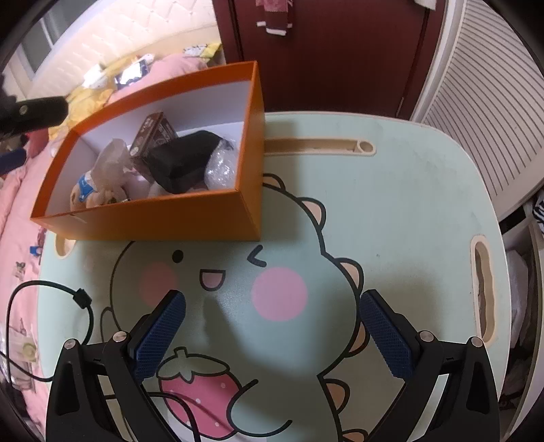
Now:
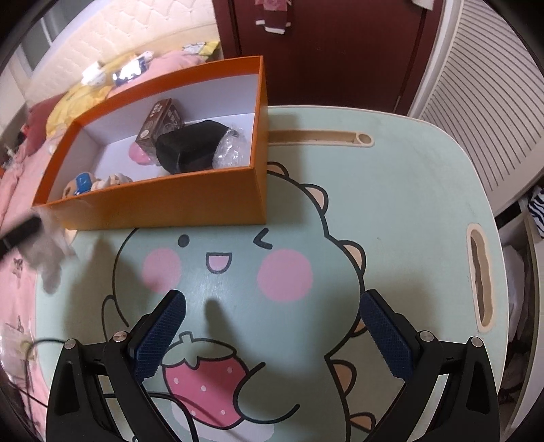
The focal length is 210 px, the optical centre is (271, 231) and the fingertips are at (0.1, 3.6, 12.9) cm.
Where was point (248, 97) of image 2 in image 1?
[240, 105]
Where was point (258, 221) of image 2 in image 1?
[251, 238]
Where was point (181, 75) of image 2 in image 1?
[176, 84]
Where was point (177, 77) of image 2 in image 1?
[172, 85]
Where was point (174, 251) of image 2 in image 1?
[169, 266]
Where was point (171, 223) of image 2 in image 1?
[165, 238]
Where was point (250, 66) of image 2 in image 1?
[244, 73]
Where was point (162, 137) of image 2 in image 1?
[153, 151]
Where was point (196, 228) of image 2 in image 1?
[190, 243]
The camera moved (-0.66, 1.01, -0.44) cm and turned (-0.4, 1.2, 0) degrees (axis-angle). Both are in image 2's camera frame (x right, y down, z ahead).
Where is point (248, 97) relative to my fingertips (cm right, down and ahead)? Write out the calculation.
Same point in image 1: (240, 105)
Lens distortion: too large to triangulate
Estimated depth ≈ 16.9 cm
Right of the camera ≈ -2.2 cm
Down from the camera ≈ -12.8 cm
Offset = (right, down, depth) − fingertips = (-2.2, -12.8, 16.9) − (0.1, 3.6, 12.9) = (-2.3, -16.4, 4.0) cm
Between the fingers? no
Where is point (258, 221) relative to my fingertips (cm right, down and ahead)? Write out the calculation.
Same point in image 1: (251, 238)
Lens distortion: small
Without the rotation = (251, 238) rotated by (0.4, -1.2, 0) degrees = (247, 237)
Disparity in y = 237 − 221 = 16 px
Pixels from centre = 237 − 231 = 6 px
Depth = (focal length × move down − pixels from centre × move ahead) / disparity = (210 × 1.01 − 6 × (-0.44)) / 16 = (212.1 − (-2.64)) / 16 = 214.74 / 16 = 13.4 cm
Right of the camera = (x − centre x) × depth / focal length = (258 − 271) × 13.4 / 210 = -0.8 cm
Down from the camera = (y − centre y) × depth / focal length = (221 − 231) × 13.4 / 210 = -0.6 cm
Offset = (right, down, depth) − fingertips = (-0.8, -0.6, 13.4) − (0.1, 3.6, 12.9) = (-0.9, -4.2, 0.5) cm
Between the fingers? no
